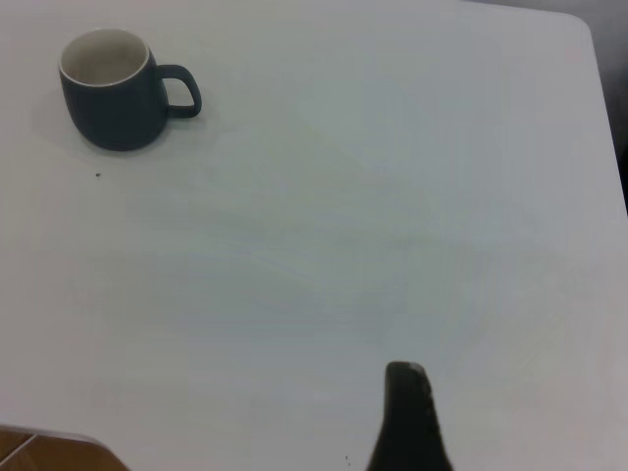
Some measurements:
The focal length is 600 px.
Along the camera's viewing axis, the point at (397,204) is 58 cm out.
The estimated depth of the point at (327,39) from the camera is 70 cm.
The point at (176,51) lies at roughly 68 cm from the camera.
